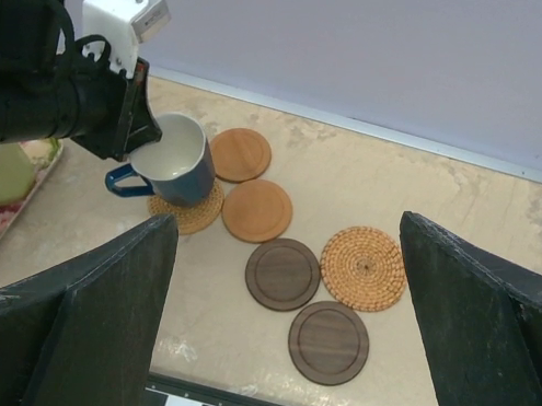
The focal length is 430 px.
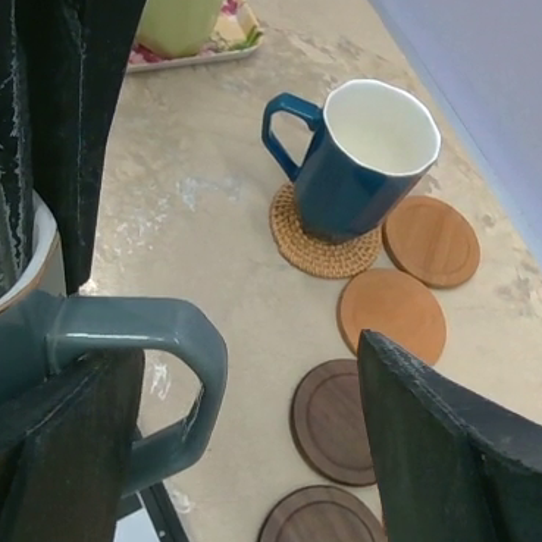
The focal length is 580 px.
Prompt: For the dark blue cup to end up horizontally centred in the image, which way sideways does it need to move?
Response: left

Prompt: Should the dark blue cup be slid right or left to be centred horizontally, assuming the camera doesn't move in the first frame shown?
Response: right

